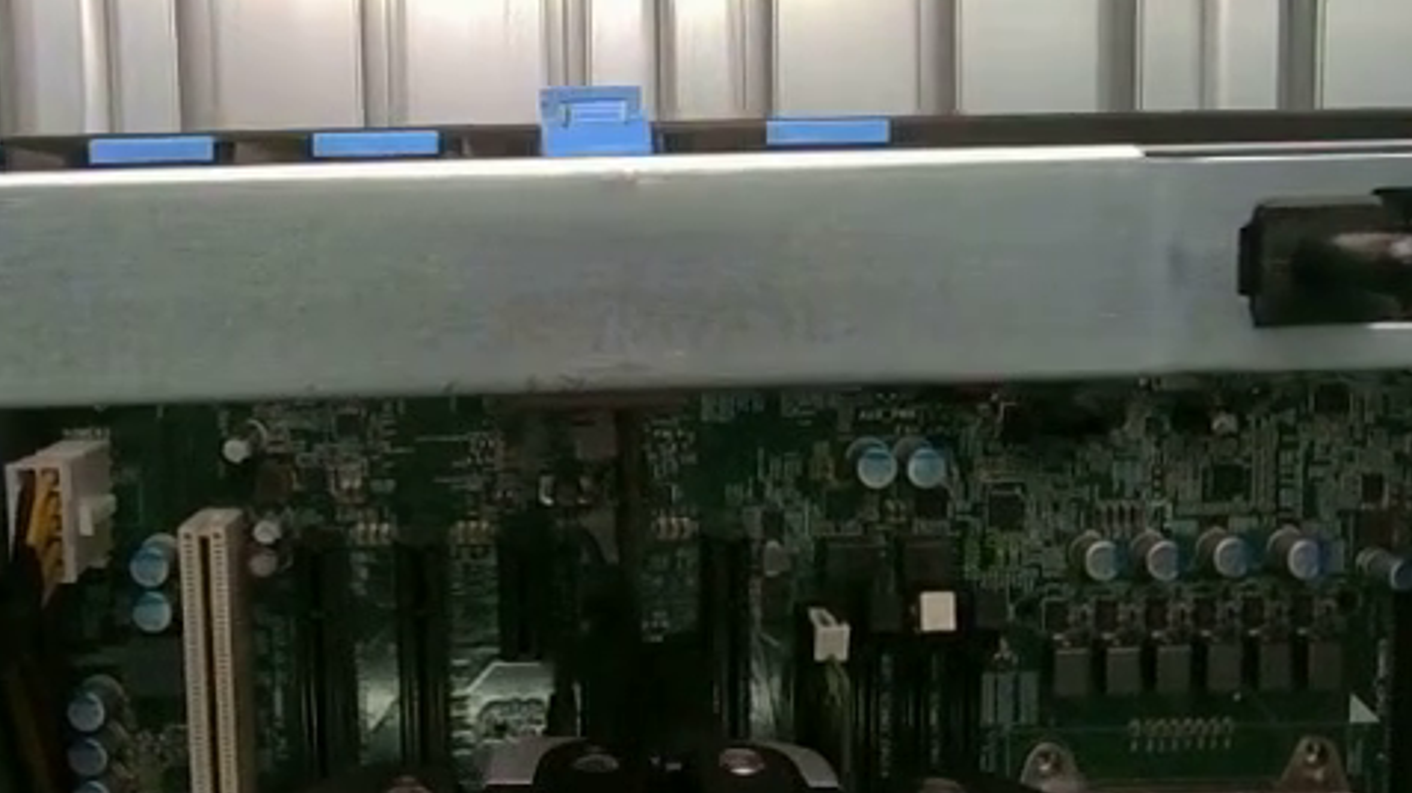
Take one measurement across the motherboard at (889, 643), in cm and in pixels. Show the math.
True size ≈ 27.5 cm
Edge pixels: (60, 643), (1392, 643)
Size in the image = 1392 - 60 = 1332 px
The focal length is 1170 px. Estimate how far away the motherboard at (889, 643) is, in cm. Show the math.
Depth = focal length * true size / size in the image = 1170 * 27.5 / 1332 = 24.2 cm
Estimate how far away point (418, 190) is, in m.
0.083
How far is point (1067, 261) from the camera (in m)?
0.084
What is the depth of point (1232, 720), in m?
0.239
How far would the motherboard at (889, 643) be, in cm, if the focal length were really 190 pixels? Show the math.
Depth = focal length * true size / size in the image = 190 * 27.5 / 1332 = 3.9 cm
